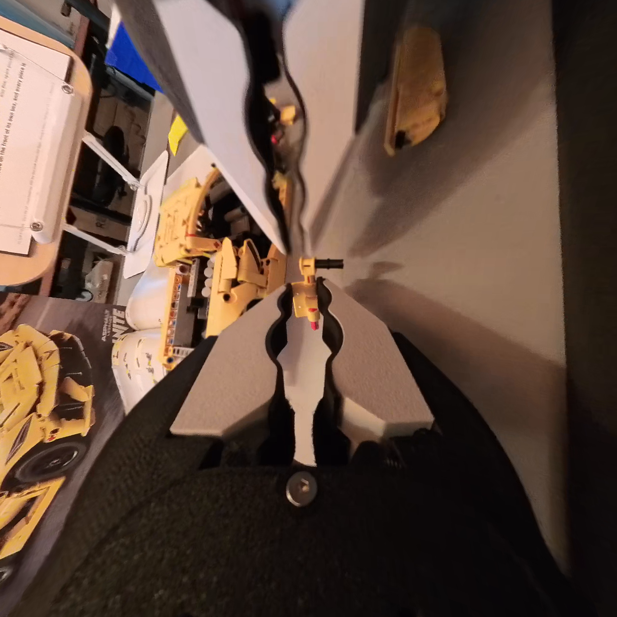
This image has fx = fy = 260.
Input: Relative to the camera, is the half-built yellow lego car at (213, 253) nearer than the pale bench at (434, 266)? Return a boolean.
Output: False
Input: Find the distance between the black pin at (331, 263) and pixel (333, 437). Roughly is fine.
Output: 0.10 m.
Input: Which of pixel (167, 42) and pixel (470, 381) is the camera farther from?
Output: Pixel (470, 381).
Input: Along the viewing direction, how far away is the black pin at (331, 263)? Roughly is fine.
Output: 0.13 m.
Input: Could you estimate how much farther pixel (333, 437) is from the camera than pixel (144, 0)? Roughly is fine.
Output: 0.07 m.
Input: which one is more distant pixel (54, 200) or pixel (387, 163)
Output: Pixel (54, 200).
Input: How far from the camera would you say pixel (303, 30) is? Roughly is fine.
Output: 0.08 m.
